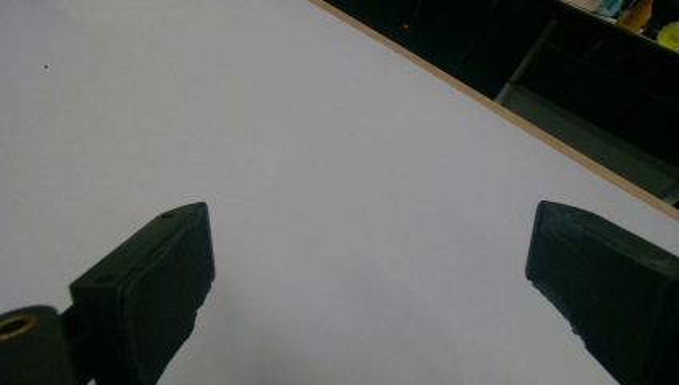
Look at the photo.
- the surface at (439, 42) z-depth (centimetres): 175.6
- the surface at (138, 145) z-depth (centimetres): 19.7
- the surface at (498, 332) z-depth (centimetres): 18.1
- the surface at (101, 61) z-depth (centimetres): 24.4
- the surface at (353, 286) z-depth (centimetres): 17.4
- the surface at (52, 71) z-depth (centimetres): 22.1
